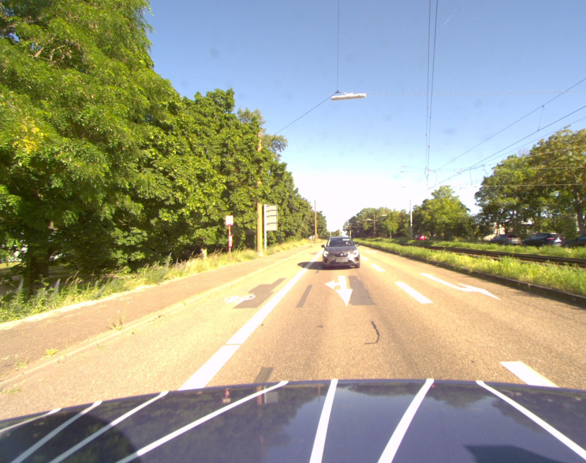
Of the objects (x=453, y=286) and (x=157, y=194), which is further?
(x=157, y=194)

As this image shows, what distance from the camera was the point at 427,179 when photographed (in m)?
21.2

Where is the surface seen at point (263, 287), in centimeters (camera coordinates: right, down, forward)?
(-93, 196, 1014)

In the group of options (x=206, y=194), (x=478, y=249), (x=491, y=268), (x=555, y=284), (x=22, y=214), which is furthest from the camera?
(x=478, y=249)

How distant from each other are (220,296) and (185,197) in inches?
153

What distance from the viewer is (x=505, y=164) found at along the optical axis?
124ft

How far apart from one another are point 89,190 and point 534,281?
1053 cm

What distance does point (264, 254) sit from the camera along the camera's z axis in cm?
2629

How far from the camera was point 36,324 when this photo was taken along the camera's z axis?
6.74m

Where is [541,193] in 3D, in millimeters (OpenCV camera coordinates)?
(35986, -5486, 35931)

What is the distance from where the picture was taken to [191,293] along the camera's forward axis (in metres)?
9.38

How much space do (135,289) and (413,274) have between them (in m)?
10.1

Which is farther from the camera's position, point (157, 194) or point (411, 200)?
point (411, 200)

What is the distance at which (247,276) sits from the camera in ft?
42.0

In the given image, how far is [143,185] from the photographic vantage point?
7.32 m

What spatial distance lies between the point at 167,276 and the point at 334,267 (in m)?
7.92

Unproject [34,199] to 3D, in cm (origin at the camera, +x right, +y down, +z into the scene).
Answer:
(-628, -77, 813)

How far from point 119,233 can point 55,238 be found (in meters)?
1.63

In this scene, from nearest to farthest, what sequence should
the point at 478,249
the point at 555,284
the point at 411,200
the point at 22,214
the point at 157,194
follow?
the point at 555,284
the point at 22,214
the point at 157,194
the point at 478,249
the point at 411,200

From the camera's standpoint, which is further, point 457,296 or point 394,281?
point 394,281

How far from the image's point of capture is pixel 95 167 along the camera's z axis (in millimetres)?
5799

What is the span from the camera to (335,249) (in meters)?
14.1

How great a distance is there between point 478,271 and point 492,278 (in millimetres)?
1144
